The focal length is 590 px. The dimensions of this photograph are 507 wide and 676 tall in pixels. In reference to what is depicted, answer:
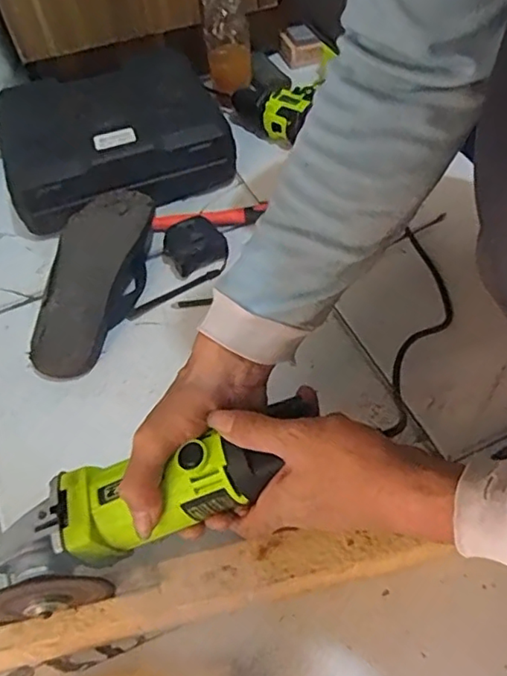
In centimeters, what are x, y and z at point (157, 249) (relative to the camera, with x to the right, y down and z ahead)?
(-11.9, -10.9, 73.6)

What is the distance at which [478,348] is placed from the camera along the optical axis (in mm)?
610

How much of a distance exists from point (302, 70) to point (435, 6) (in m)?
0.703

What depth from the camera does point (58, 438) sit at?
0.591m

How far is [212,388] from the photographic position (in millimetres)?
399

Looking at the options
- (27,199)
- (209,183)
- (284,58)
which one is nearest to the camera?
(27,199)

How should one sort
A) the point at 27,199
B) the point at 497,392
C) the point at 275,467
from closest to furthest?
the point at 275,467 < the point at 497,392 < the point at 27,199

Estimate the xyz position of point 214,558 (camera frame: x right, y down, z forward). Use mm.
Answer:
(-30, 172, 450)

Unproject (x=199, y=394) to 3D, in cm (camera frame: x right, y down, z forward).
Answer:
(-3.7, 3.9, 39.6)

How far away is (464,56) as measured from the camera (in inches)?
13.58

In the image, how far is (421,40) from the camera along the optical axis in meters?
0.336

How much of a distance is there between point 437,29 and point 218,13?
23.64 inches

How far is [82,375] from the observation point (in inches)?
24.62

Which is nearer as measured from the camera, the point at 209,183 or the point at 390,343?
the point at 390,343

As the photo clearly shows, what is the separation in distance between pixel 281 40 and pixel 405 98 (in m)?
0.750

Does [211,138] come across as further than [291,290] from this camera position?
Yes

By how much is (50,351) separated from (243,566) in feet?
1.048

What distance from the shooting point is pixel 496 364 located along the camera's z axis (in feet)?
1.962

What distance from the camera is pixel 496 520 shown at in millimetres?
293

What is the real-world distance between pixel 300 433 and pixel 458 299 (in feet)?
1.166

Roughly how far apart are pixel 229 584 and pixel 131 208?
43.9 cm

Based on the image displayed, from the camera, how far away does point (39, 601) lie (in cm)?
40.0

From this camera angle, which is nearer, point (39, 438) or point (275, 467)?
point (275, 467)
